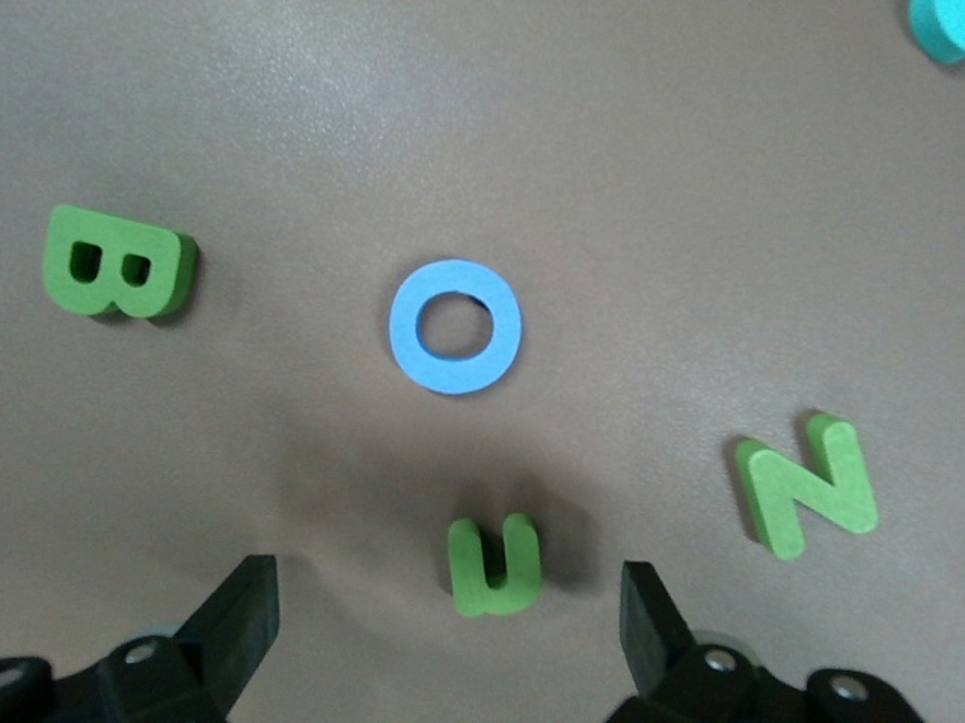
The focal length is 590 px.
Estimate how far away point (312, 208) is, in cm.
14.5
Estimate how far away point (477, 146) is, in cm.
14.5
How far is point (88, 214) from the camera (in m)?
0.14
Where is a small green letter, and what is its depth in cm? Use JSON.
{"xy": [106, 262], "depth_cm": 13.7}
